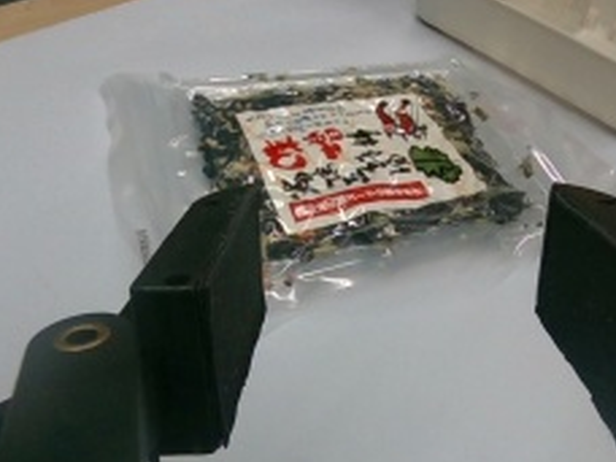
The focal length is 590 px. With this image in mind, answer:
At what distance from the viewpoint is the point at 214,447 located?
85 mm

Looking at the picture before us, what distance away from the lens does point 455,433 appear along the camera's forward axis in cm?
24.5

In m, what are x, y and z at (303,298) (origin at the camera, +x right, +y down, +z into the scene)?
(-0.001, 0.033, 0.282)

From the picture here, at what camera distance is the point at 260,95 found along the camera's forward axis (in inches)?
14.72

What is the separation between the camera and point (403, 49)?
0.451m

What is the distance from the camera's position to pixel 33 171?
331mm

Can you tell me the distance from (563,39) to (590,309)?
0.359 metres

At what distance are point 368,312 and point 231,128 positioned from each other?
0.138 meters

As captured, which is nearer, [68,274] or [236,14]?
[68,274]

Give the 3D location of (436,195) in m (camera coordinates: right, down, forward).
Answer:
(0.071, -0.019, 0.319)

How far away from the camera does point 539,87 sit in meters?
0.431

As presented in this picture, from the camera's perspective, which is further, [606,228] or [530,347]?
[530,347]

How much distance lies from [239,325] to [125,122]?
28.8cm

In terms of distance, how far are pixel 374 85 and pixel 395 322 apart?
0.181 m

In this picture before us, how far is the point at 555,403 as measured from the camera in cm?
25.8

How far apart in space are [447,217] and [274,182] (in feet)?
0.310

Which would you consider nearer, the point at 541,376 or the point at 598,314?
the point at 598,314

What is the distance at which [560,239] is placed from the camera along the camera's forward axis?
0.096m

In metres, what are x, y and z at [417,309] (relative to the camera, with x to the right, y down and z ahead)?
(0.055, 0.039, 0.287)

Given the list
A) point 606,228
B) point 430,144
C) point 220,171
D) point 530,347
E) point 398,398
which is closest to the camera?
point 606,228

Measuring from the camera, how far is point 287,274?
28.3 cm

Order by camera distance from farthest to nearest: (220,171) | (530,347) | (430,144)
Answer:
(430,144), (220,171), (530,347)

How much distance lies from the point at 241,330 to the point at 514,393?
205mm
